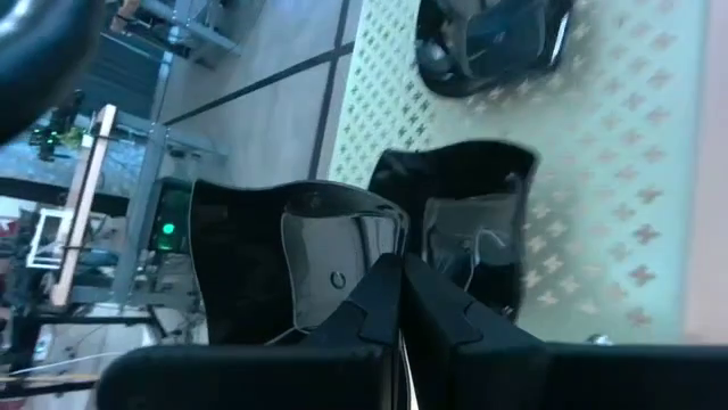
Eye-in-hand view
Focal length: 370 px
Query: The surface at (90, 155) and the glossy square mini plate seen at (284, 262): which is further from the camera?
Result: surface at (90, 155)
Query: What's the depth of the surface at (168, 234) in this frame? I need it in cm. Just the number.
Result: 254.2
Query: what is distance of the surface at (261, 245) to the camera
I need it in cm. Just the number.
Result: 13.1
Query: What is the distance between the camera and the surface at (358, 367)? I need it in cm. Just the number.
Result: 3.5
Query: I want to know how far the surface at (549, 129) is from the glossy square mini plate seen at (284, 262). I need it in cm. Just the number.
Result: 13.6
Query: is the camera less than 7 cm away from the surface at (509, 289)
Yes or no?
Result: no
